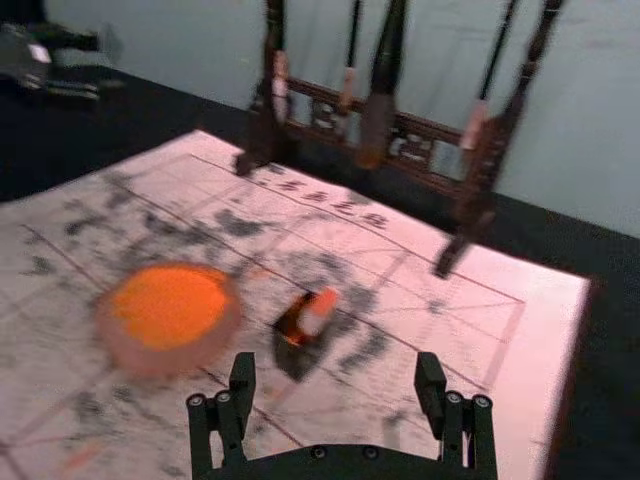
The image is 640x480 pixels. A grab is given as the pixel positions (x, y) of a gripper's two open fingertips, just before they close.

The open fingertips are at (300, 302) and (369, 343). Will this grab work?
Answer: Yes

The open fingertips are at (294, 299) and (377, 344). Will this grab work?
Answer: Yes

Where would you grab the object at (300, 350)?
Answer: [[270, 318], [358, 371]]

